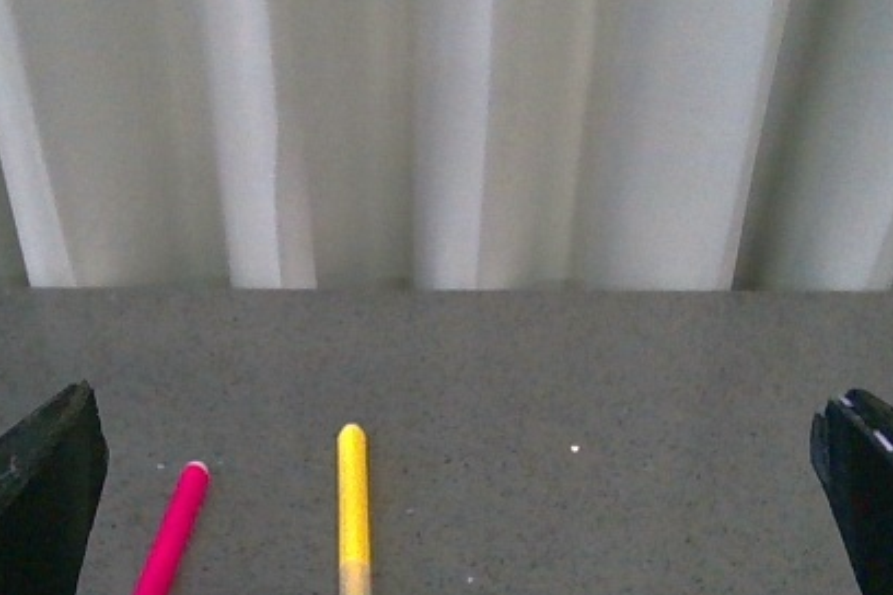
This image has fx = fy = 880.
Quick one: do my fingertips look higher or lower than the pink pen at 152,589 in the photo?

Higher.

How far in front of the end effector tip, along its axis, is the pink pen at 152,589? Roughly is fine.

7 in.

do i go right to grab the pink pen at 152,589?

No.

